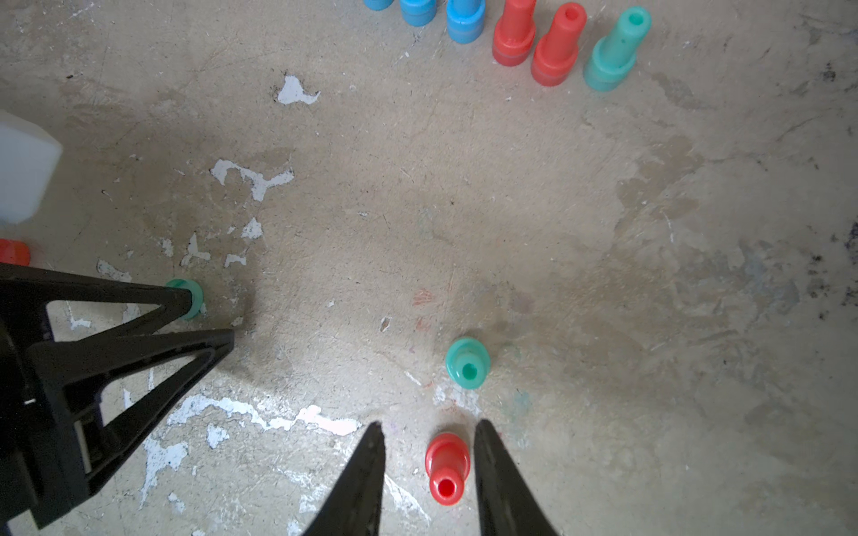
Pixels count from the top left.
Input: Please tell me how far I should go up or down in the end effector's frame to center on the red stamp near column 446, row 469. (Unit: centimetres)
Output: down 6.5 cm
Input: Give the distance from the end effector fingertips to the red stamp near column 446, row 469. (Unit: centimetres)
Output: ~7.2 cm
